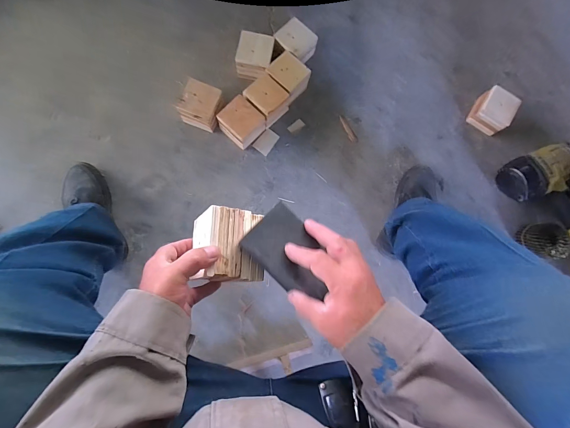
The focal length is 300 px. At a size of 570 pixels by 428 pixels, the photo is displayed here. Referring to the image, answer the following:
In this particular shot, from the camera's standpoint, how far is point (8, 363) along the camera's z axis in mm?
270

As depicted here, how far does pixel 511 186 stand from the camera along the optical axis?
2.647 feet

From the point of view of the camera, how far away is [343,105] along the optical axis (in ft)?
2.900

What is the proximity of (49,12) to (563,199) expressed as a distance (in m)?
1.580

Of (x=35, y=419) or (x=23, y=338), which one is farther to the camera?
(x=23, y=338)

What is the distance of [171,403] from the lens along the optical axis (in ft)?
0.982

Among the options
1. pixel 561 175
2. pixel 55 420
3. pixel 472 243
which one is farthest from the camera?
pixel 561 175

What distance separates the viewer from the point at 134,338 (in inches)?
11.50

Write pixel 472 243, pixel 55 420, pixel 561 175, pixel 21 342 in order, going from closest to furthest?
pixel 55 420
pixel 21 342
pixel 472 243
pixel 561 175

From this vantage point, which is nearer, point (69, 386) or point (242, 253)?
point (69, 386)

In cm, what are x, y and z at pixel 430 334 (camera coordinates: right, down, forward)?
(14.7, 12.2, 29.9)

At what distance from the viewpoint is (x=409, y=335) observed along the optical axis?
295 mm

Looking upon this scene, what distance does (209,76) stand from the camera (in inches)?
35.10

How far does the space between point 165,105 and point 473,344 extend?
878mm

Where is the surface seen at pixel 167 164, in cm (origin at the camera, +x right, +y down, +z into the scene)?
(-32.9, -13.7, 82.1)

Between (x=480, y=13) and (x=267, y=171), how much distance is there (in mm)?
846

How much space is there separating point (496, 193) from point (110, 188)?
108.9 cm

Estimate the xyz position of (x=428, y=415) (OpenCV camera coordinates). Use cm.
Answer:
(13.3, 18.7, 27.4)

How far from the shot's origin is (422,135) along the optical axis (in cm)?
88.4

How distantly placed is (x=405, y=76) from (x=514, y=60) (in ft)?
1.172

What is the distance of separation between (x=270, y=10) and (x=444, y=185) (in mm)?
747

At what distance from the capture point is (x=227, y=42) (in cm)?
91.5

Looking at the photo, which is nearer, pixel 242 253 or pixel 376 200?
pixel 242 253
